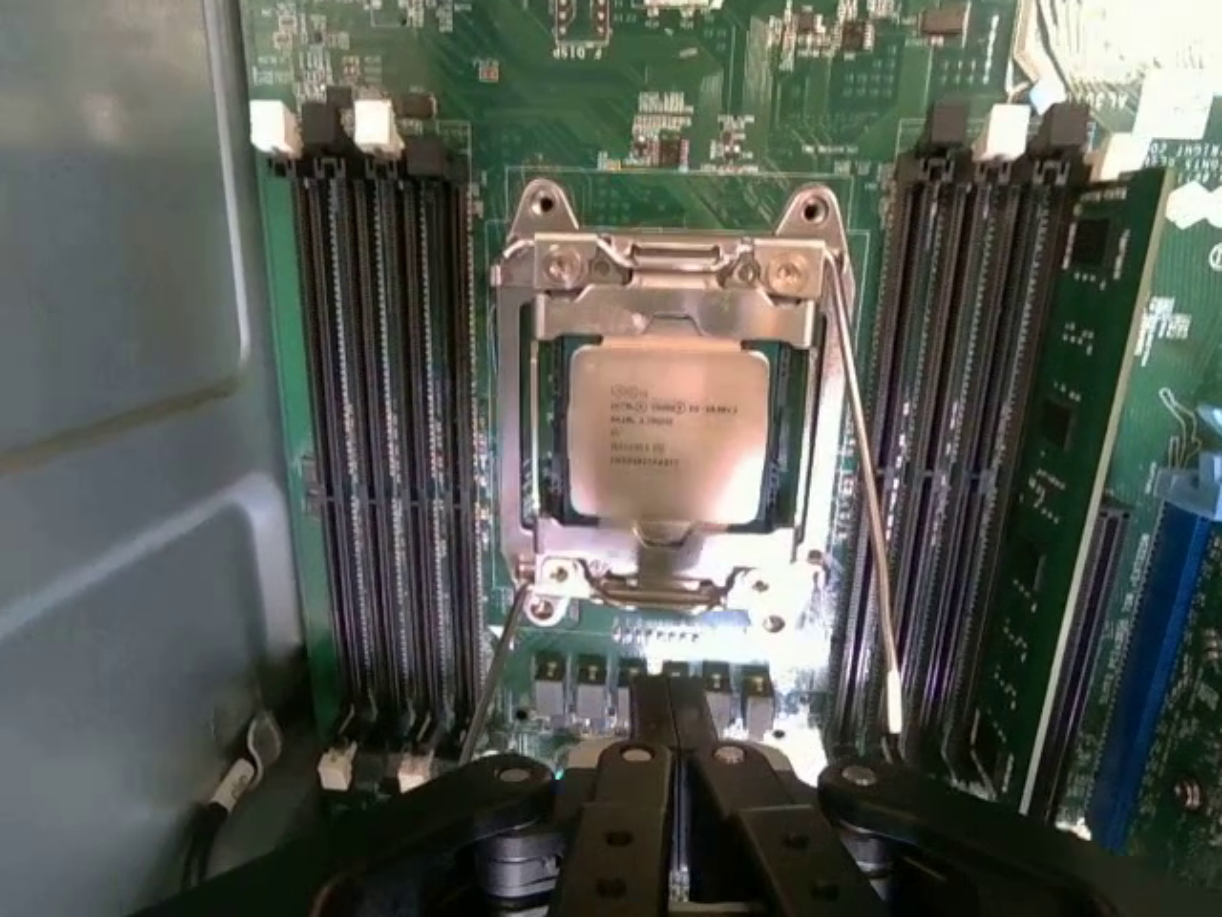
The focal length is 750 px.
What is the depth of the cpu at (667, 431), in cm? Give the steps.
Physical size ≈ 4.3 cm
Endpoints: (567, 428), (767, 435)
Apparent size = √((767 − 567)² + (435 − 428)²) = 200 px
Distance = focal length × physical size / apparent size = 750 × 4.3 / 200 = 16.1 cm
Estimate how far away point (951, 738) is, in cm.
18.2
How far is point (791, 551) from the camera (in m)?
0.17
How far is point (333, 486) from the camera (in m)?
0.18
